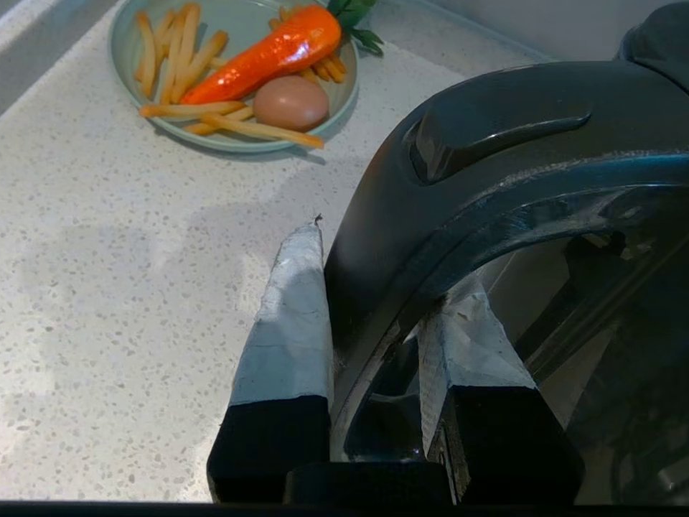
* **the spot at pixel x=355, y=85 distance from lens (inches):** 15
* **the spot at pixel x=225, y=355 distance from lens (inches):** 12
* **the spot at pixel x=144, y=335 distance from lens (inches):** 11
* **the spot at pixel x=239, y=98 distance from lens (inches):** 15
